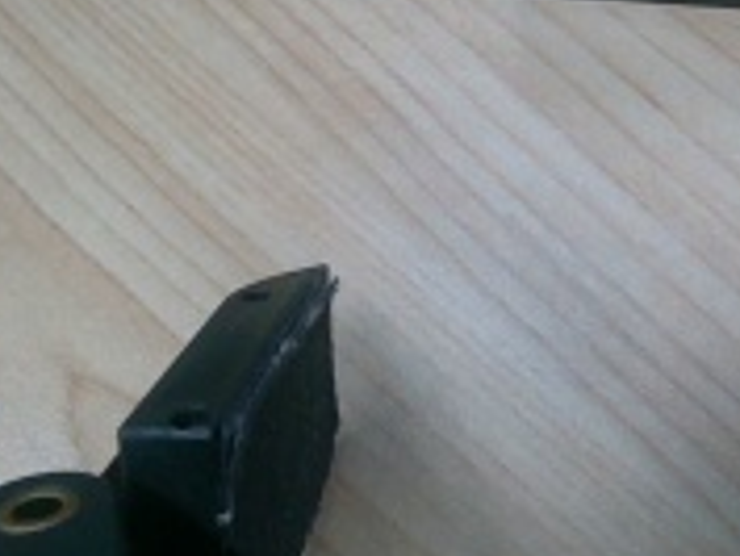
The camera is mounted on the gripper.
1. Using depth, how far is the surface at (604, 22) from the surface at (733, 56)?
around 2.1 centimetres
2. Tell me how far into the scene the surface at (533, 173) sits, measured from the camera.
around 12.6 centimetres
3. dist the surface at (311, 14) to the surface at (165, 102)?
around 2.7 centimetres
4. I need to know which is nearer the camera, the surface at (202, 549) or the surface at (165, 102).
the surface at (202, 549)
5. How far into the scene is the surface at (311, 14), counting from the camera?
around 14.7 centimetres
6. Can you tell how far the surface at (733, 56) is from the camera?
around 13.3 centimetres
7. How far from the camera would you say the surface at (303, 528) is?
around 8.6 centimetres
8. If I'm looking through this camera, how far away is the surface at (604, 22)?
around 14.0 centimetres
